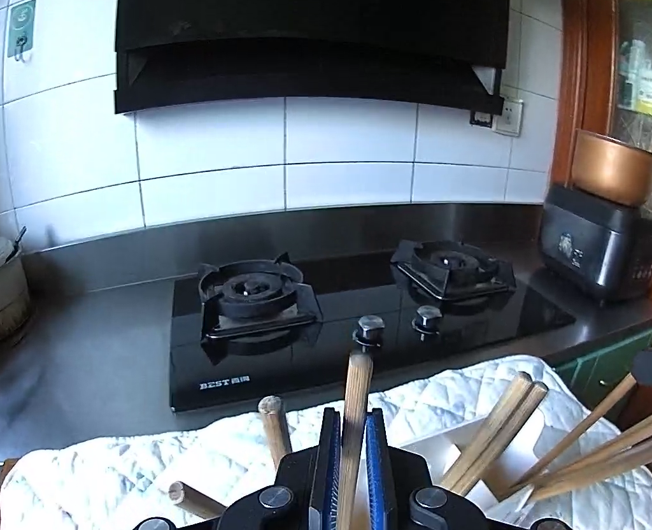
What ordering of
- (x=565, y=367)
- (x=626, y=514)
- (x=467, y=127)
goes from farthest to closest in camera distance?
(x=467, y=127), (x=565, y=367), (x=626, y=514)

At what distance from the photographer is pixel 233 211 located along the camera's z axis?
0.88m

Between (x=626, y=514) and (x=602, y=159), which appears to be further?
(x=602, y=159)

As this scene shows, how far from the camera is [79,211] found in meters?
0.76

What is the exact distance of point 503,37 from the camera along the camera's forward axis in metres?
0.81

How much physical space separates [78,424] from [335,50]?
81.9cm

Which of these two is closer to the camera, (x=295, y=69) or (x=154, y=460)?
(x=154, y=460)

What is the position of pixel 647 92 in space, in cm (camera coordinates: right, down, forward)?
(88.6, -54.1, 75.8)

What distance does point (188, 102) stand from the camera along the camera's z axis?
70.1 centimetres

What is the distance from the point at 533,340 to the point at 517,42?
86.2 centimetres

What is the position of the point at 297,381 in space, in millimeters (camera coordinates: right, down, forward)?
(-40, 160, 524)

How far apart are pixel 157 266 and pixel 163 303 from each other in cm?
13.6

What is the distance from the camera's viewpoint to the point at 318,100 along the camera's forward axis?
2.763 feet

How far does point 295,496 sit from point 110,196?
87.1cm

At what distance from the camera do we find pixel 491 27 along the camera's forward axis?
78.7cm

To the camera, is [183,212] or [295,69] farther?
[183,212]

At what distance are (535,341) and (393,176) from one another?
540mm

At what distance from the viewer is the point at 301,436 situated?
0.40 m

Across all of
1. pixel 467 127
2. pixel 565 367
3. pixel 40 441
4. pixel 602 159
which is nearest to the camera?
pixel 40 441

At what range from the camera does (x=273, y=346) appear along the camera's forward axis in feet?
1.97

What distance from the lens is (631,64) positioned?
782 mm

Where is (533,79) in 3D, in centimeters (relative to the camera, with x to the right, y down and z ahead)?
(59.8, -58.0, 96.7)

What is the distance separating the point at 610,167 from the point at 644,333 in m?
0.40
